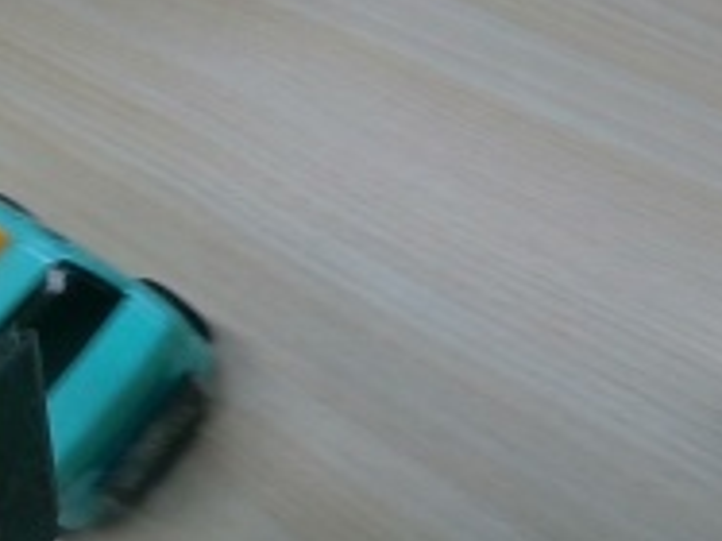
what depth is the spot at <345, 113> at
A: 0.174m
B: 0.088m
A
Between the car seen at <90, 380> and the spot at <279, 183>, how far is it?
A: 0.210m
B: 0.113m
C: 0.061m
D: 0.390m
C
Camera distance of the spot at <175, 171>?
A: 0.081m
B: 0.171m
B
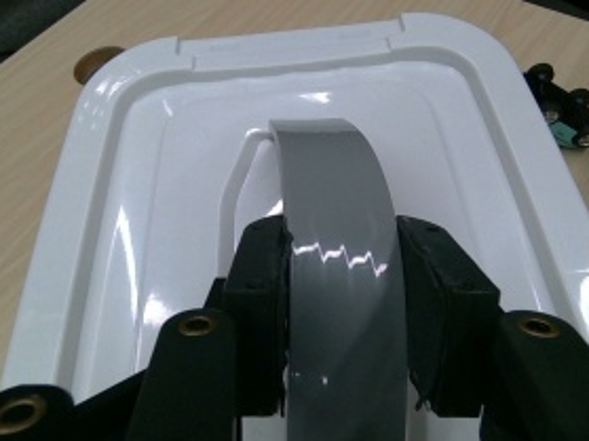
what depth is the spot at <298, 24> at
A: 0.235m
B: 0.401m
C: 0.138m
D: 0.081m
B
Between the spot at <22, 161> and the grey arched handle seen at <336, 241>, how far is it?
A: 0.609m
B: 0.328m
B
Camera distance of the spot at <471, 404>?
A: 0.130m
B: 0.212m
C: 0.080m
C
